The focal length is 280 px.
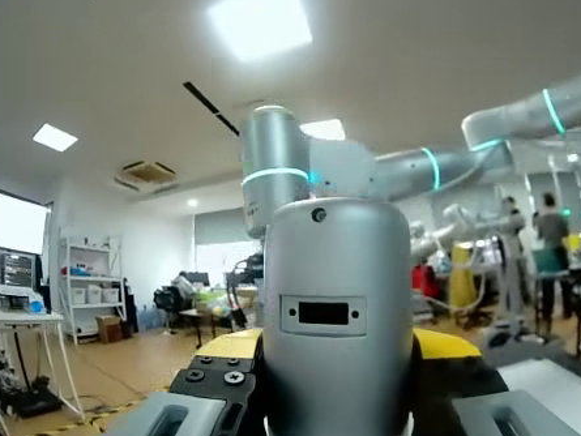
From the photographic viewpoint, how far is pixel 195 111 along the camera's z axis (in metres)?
2.629

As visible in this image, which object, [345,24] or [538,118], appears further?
[345,24]

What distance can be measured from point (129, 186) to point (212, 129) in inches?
93.92

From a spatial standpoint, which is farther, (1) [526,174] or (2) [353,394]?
(1) [526,174]

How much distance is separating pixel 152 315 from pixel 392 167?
17.966 ft

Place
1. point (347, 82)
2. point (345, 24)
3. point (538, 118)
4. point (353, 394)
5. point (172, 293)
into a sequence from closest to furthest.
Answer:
1. point (353, 394)
2. point (538, 118)
3. point (345, 24)
4. point (347, 82)
5. point (172, 293)

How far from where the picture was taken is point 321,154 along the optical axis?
39.5 centimetres

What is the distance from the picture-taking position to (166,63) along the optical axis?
1.878 meters

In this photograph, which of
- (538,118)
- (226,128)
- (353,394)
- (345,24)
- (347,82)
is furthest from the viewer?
(226,128)

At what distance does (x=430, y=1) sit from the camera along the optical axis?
1.300 m

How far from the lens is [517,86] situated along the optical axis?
6.418 feet

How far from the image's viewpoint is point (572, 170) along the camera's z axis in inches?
113.05

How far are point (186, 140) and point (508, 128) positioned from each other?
3330mm

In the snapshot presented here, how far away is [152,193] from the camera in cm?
473.9

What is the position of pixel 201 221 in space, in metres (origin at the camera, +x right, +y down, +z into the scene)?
(-1.897, 0.073, 5.679)

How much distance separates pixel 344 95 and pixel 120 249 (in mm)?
4472

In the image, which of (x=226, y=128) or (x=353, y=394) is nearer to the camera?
(x=353, y=394)

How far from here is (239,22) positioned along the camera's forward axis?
151.8 centimetres

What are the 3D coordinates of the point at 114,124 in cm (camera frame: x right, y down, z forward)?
(-205.2, -100.8, 254.6)

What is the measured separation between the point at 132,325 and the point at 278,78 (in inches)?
179.81

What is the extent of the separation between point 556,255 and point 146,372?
399.4cm

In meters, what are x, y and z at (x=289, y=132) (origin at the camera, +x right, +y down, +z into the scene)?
(-0.004, -0.121, 0.380)

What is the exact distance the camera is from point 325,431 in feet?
0.214
